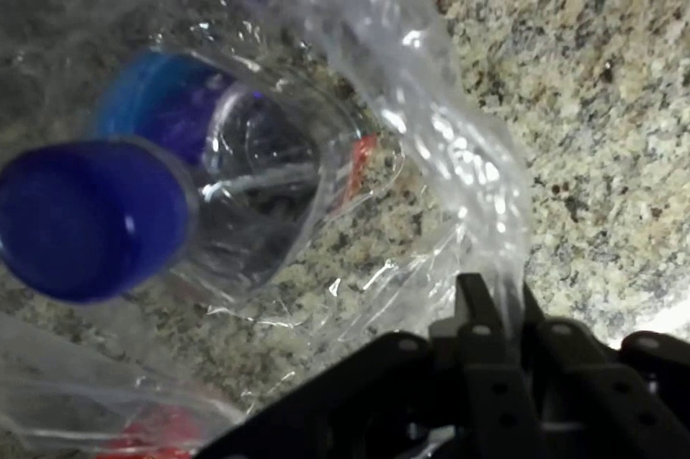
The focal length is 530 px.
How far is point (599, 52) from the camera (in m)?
0.24
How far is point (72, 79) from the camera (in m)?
0.27
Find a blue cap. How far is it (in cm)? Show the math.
Location: (87, 206)
Edges: (77, 142), (102, 299)
Apparent size = √((102 - 77)² + (299 - 142)²) = 159 px
Real size ≈ 3.0 cm
Depth = focal length · real size / apparent size = 530 · 3.0 / 159 = 10.0 cm
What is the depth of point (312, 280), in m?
0.29
